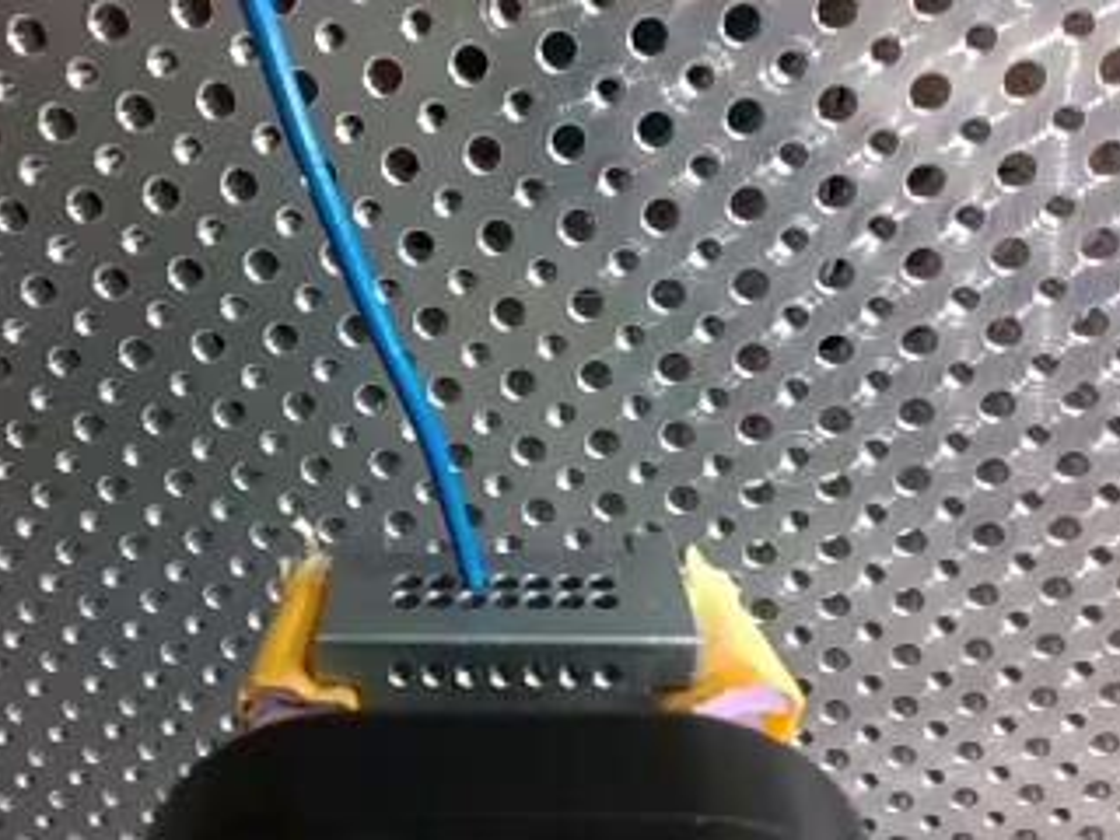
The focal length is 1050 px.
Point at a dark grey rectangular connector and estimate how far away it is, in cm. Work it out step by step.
Location: (572, 638)
Opposite edges: (316, 636), (690, 622)
Size in pixels = sqrt((690 - 316)^2 + (636 - 622)^2) = 374 px
Actual size: about 4.0 cm
Distance from the camera = focal length * actual size / size in pixels = 1050 * 4.0 / 374 = 11.2 cm
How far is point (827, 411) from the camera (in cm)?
27.9
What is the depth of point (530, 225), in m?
0.256
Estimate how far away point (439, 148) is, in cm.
24.9
